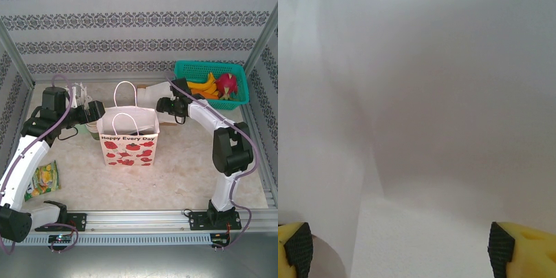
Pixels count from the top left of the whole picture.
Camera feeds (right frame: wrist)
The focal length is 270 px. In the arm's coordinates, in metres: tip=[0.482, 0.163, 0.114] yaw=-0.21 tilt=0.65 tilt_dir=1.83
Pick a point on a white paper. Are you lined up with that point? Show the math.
White paper: pixel (454, 103)
Where the gripper would land if lowered straight down: (447, 200)
Offset right in the picture ≈ 0.007 m
Offset up in the picture ≈ 0.069 m
Picture right, in the arm's axes = (cos(yaw), sin(yaw)) = (cos(-0.21), sin(-0.21)) = (0.978, -0.208)
Picture up, in the arm's axes = (-sin(yaw), cos(yaw)) = (0.208, 0.978)
Move = offset right × picture right + offset up × picture up = 0.007 × (0.978, -0.208) + 0.069 × (0.208, 0.978) = (0.021, 0.066) m
Target = tip + move = (0.482, 0.163) + (0.021, 0.066) = (0.503, 0.229) m
Length of the move = √(0.021² + 0.066²) = 0.069 m
Lined up (within 0.02 m)? 0.069 ≥ 0.02, so no
